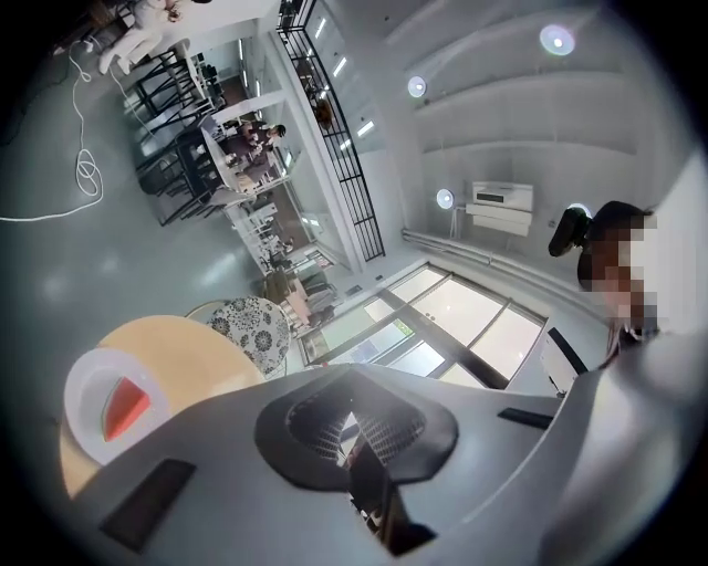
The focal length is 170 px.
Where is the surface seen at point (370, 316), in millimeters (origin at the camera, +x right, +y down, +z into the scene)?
(456, 804, 3860)

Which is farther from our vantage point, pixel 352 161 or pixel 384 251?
pixel 384 251

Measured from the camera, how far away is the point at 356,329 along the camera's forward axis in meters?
3.672

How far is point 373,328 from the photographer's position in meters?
3.494

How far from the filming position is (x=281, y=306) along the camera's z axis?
2.771 m

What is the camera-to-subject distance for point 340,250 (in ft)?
15.758

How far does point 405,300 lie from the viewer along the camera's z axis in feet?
12.829

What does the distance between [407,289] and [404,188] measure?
2999mm

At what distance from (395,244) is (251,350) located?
5.167 metres

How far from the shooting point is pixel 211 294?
148.8 cm

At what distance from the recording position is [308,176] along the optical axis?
3932mm

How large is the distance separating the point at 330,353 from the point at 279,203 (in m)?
5.122

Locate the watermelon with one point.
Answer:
(125,408)

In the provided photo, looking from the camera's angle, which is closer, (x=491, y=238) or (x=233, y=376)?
(x=233, y=376)

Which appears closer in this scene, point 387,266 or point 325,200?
point 325,200

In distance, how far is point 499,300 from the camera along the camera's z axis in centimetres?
296.0

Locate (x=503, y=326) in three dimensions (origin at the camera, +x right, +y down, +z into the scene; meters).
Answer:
(2.846, 0.821, 2.408)

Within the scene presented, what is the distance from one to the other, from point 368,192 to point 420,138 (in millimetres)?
2337
